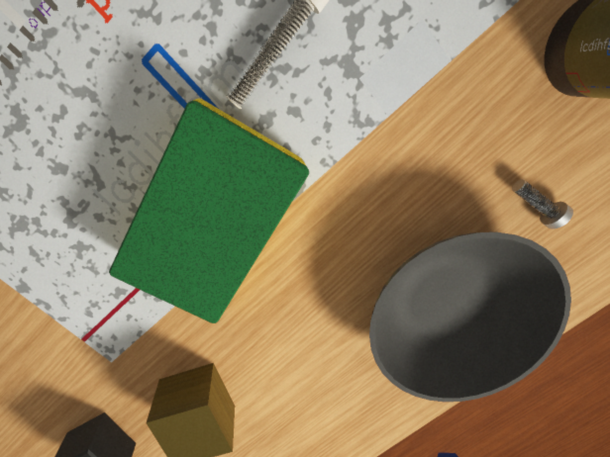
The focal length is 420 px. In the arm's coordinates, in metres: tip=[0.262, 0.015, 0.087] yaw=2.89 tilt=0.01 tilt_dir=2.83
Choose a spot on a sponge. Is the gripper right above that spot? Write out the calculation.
Sponge: pixel (207, 212)
Where the gripper would land: (230, 232)
Offset right in the picture ~ -0.012 m
Offset up in the picture ~ 0.010 m
Picture right, in the arm's axes = (cos(yaw), sin(yaw)) = (cos(2.89), sin(2.89)) = (-0.969, 0.249)
Picture up, in the arm's axes = (-sin(yaw), cos(yaw)) = (-0.249, -0.969)
Move = offset right * picture right + offset up * picture up = -0.012 * (-0.969, 0.249) + 0.010 * (-0.249, -0.969) = (0.009, -0.013) m
Target = tip + move = (0.262, 0.015) + (0.009, -0.013) = (0.271, 0.002) m
Length of the move = sqrt(0.009**2 + (-0.013)**2) = 0.016 m
Lined up (within 0.02 m)? 0.016 < 0.02, so yes
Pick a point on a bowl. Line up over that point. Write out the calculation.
Bowl: pixel (469, 316)
Where the gripper would land: (230, 232)
Offset right in the picture ~ 0.152 m
Offset up in the picture ~ -0.063 m
Picture right, in the arm's axes = (cos(yaw), sin(yaw)) = (cos(2.89), sin(2.89)) = (-0.969, 0.249)
Picture up, in the arm's axes = (-sin(yaw), cos(yaw)) = (-0.249, -0.969)
Move = offset right * picture right + offset up * picture up = 0.152 * (-0.969, 0.249) + (-0.063) * (-0.249, -0.969) = (-0.132, 0.099) m
Target = tip + move = (0.262, 0.015) + (-0.132, 0.099) = (0.130, 0.114) m
Length of the move = sqrt((-0.132)**2 + 0.099**2) = 0.165 m
Lined up before the move (within 0.02 m)? 0.165 >= 0.02, so no
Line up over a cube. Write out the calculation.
Cube: pixel (192, 415)
Where the gripper would land: (230, 232)
Offset right in the picture ~ -0.022 m
Offset up in the picture ~ -0.114 m
Picture right, in the arm's axes = (cos(yaw), sin(yaw)) = (cos(2.89), sin(2.89)) = (-0.969, 0.249)
Picture up, in the arm's axes = (-sin(yaw), cos(yaw)) = (-0.249, -0.969)
Move = offset right * picture right + offset up * picture up = -0.022 * (-0.969, 0.249) + (-0.114) * (-0.249, -0.969) = (0.050, 0.105) m
Target = tip + move = (0.262, 0.015) + (0.050, 0.105) = (0.312, 0.120) m
Length of the move = sqrt(0.050**2 + 0.105**2) = 0.116 m
Lined up before the move (within 0.02 m)? 0.116 >= 0.02, so no
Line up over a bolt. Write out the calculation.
Bolt: pixel (274, 46)
Where the gripper would land: (230, 232)
Offset right in the picture ~ 0.020 m
Offset up in the picture ~ 0.086 m
Picture right, in the arm's axes = (cos(yaw), sin(yaw)) = (cos(2.89), sin(2.89)) = (-0.969, 0.249)
Picture up, in the arm's axes = (-sin(yaw), cos(yaw)) = (-0.249, -0.969)
Move = offset right * picture right + offset up * picture up = 0.020 * (-0.969, 0.249) + 0.086 * (-0.249, -0.969) = (-0.041, -0.078) m
Target = tip + move = (0.262, 0.015) + (-0.041, -0.078) = (0.221, -0.063) m
Length of the move = sqrt((-0.041)**2 + (-0.078)**2) = 0.088 m
Lined up before the move (within 0.02 m)? 0.088 >= 0.02, so no
